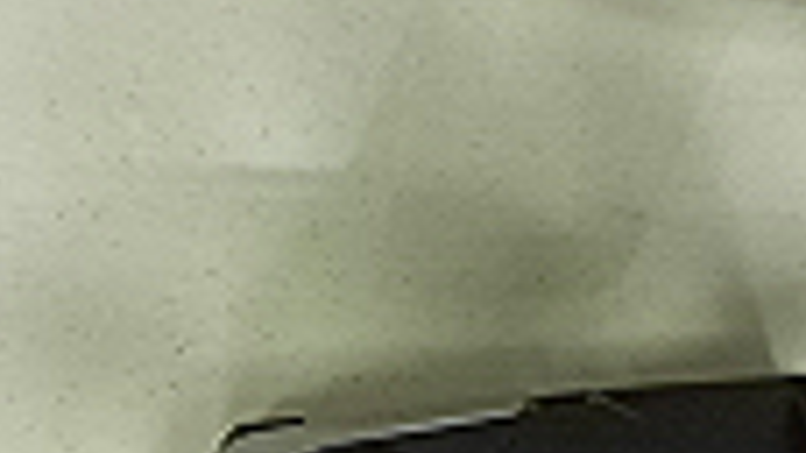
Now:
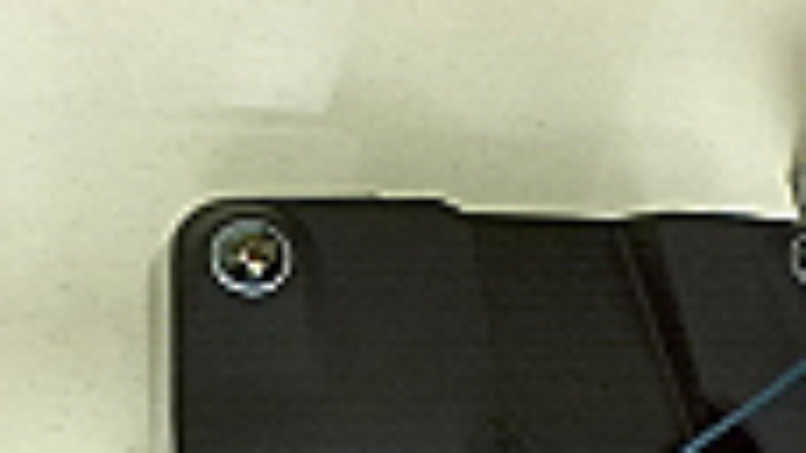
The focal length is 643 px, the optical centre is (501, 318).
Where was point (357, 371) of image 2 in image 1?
out of view
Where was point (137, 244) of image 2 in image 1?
[159, 411]
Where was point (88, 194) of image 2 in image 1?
[95, 348]
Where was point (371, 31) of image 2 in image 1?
[437, 114]
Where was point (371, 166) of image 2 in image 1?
[444, 283]
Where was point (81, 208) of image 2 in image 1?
[85, 368]
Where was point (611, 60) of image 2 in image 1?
[706, 134]
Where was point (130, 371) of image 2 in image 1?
out of view
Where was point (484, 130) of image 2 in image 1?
[572, 228]
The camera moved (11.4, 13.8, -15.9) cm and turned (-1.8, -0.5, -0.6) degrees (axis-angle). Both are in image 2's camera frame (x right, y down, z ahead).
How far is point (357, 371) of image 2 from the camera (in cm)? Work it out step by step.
In image 1: out of view, so can't triangulate
Depth ≈ 45.9 cm
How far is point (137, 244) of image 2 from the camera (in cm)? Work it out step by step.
In image 1: (159, 411)
Lens distortion: small
Corrected for the turn = (159, 411) rotated by (1.8, 0.5, 0.6) degrees = (167, 387)
Disparity in y = 387 − 244 = 143 px
Pixels from centre = 387 − 318 = 69 px
Depth = (focal length × move down − pixels from centre × move ahead) / disparity = (643 × 13.8 − 69 × (-15.9)) / 143 = (8873.4 − (-1097.1)) / 143 = 9970.5 / 143 = 69.7 cm
